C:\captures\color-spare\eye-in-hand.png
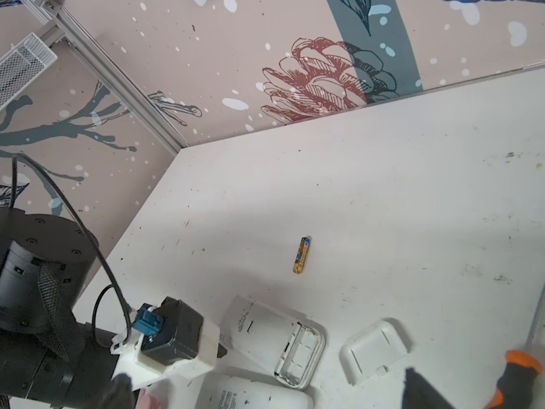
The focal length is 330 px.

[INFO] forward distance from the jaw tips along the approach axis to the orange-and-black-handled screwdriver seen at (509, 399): 2.5 inches
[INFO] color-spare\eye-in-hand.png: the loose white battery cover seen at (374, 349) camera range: 11.0 inches
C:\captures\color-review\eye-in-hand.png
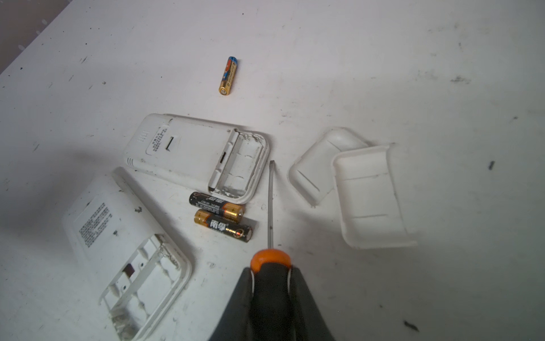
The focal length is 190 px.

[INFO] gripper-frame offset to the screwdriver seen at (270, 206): right: 0.0 inches, up: 0.1 inches, forward: 1.9 inches
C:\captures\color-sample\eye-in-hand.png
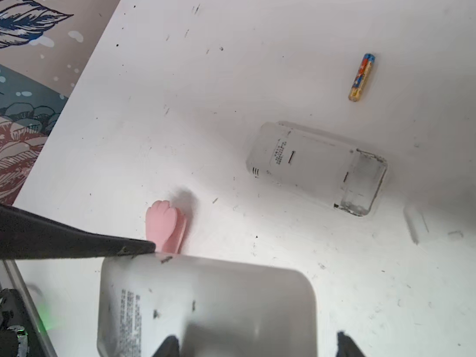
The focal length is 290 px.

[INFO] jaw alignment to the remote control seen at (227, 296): left: 0.3 inches, up: 0.8 inches
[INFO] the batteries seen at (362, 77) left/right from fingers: right: 3.9 inches
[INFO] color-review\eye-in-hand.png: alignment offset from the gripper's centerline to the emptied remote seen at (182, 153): left: 2.8 inches, up: 1.1 inches
